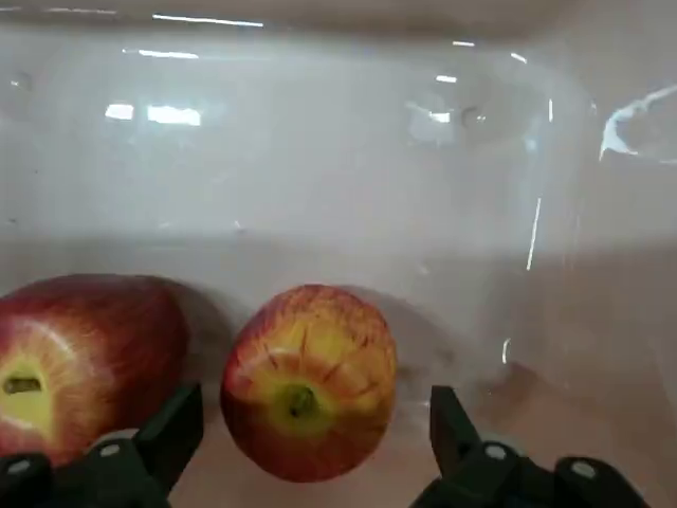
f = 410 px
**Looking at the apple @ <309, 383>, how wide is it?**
6.1 centimetres

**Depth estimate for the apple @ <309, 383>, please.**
13.9 centimetres

